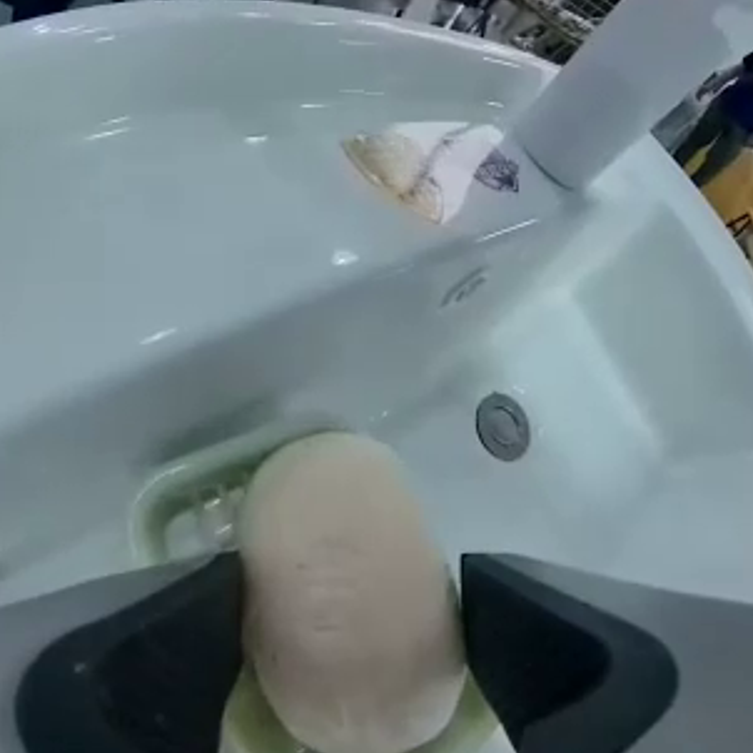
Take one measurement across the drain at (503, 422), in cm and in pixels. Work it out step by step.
True span: about 5.8 cm
Endpoints: (503, 395), (503, 460)
Apparent span = 460 - 395 = 65 px
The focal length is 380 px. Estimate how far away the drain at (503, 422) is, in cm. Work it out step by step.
Distance = focal length * true span / apparent span = 380 * 5.8 / 65 = 33.9 cm
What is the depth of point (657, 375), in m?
0.339
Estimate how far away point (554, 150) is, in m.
0.173
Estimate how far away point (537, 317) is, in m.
0.370
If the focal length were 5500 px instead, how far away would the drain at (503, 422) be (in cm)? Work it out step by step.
Distance = focal length * true span / apparent span = 5500 * 5.8 / 65 = 490.8 cm
